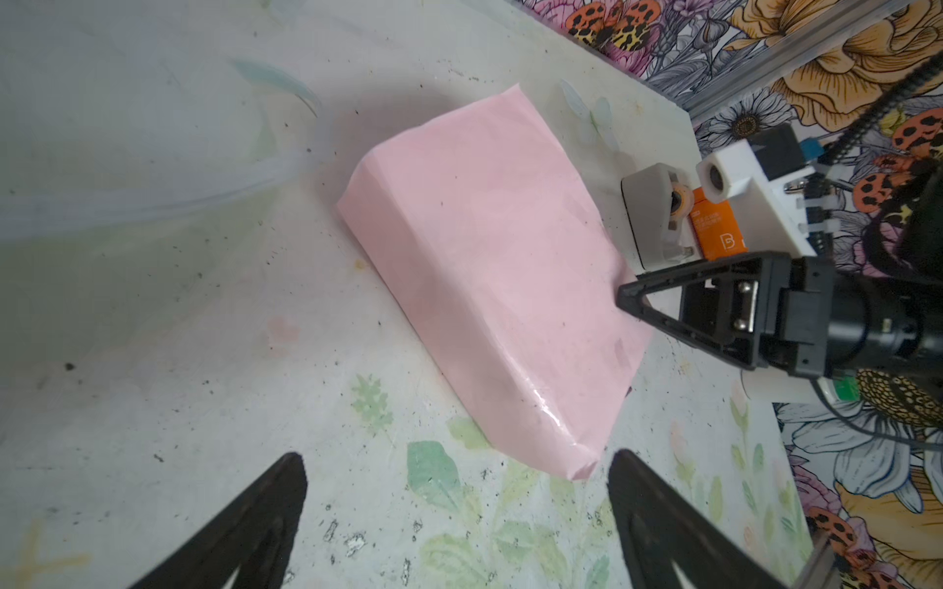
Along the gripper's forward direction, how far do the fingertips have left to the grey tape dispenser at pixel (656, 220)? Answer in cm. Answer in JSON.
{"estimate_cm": 32.5}

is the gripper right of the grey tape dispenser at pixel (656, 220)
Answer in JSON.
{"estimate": false}

